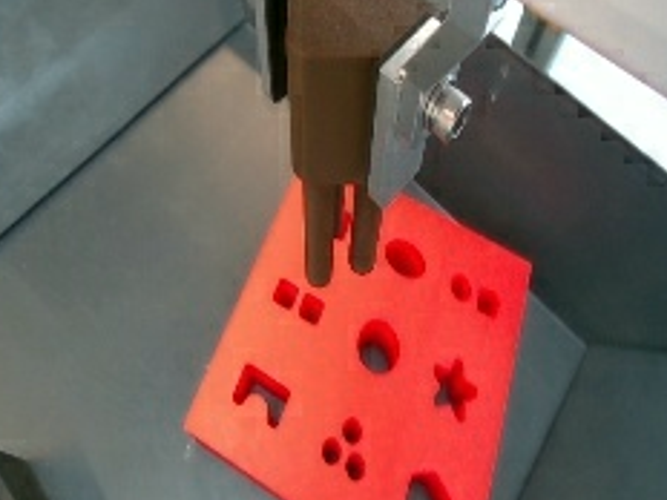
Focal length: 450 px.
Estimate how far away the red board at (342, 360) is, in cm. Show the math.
True span ≈ 23.0 cm
Edges: (233, 312), (498, 430)
Span in pixels = sqrt((498 - 233)^2 + (430 - 312)^2) = 290 px
Depth = focal length * true span / span in pixels = 450 * 23.0 / 290 = 35.7 cm
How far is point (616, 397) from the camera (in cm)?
38.4
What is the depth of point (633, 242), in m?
0.371
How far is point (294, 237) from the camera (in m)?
0.418
